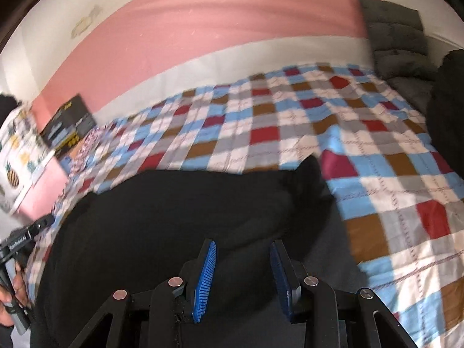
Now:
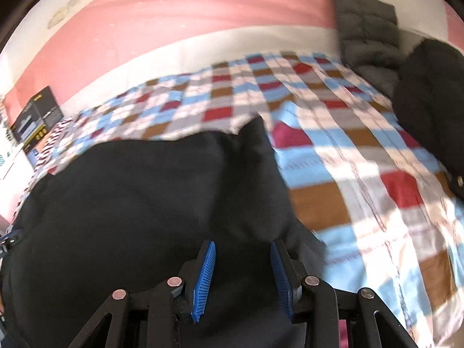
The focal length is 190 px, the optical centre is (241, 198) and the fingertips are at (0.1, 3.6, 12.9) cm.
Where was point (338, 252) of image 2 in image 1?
[377, 281]
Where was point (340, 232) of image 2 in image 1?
[380, 263]
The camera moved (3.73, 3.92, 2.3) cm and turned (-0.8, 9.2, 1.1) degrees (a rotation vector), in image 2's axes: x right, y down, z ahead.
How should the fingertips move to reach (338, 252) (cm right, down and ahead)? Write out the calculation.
Match in image 1: (377, 281)
Lens distortion: too large to triangulate
Estimated depth ≈ 17.3 cm
Right of the camera ≈ 10.1 cm
Down from the camera ≈ 5.6 cm
From the fingertips = (right, down, depth) - fingertips = (10.1, 5.6, 17.3) - (0.1, 3.6, 12.9) = (10.0, 2.0, 4.4) cm
Between the fingers? no
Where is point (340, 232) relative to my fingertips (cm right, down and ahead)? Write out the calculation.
Match in image 1: (380, 263)
Lens distortion: too large to triangulate
Estimated depth ≈ 18.7 cm
Right of the camera ≈ 10.9 cm
Down from the camera ≈ 3.7 cm
From the fingertips = (right, down, depth) - fingertips = (10.9, 3.7, 18.7) - (0.1, 3.6, 12.9) = (10.8, 0.1, 5.8) cm
Between the fingers? no
